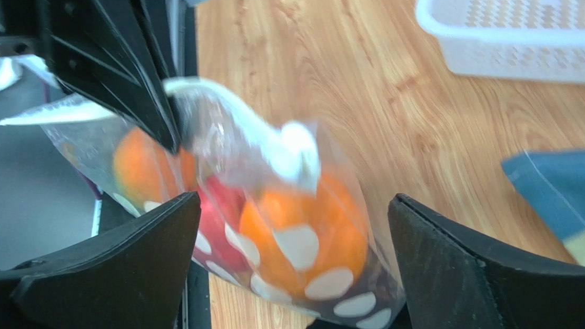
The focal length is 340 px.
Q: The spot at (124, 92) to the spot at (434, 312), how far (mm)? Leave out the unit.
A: 168
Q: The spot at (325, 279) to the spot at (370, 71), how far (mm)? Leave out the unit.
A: 320
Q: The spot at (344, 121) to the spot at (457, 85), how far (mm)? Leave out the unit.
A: 138
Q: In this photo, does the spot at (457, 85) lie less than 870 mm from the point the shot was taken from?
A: Yes.
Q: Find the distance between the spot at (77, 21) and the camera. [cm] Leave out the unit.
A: 16.5
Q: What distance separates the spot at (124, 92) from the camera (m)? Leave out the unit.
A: 0.173
